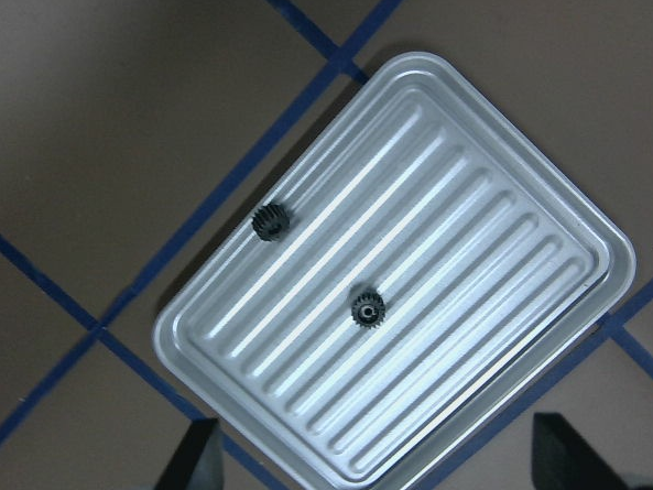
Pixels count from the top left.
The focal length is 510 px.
Please compute the straight-line distance between the surface at (283, 340) and the surface at (325, 460).
1) 43 mm
2) 88 mm
2
From where this photo was taken, how far away is the surface at (36, 147)?
1) 1143 mm
2) 310 mm
3) 596 mm
4) 2192 mm
2
What's the range from the camera to the surface at (585, 61)?
1) 277 mm
2) 672 mm
3) 431 mm
1
Where along the depth axis is the surface at (393, 258), counting from the camera?
1) 304 mm
2) 493 mm
1
Estimate the distance that separates the surface at (456, 475) and the surface at (585, 61).
1) 260 mm
2) 123 mm
3) 179 mm
1
how far away is the surface at (120, 185) from the surface at (36, 147)
1) 26 mm
2) 118 mm
3) 55 mm
3
Tell me the distance from the viewpoint to the surface at (325, 460).
1) 337 mm
2) 530 mm
3) 1313 mm
4) 834 mm
1
